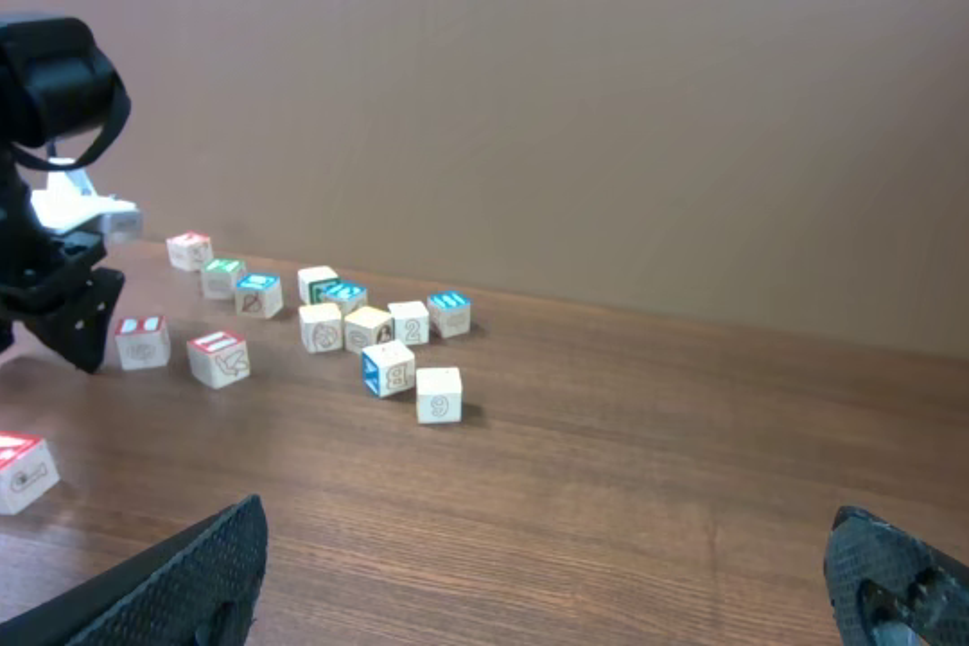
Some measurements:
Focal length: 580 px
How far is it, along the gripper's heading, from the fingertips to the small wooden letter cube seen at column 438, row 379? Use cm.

29.0

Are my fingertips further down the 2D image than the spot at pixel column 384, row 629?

no

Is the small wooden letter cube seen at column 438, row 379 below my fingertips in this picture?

no

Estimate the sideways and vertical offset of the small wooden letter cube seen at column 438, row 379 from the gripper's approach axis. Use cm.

left by 7.9, then down by 14.0

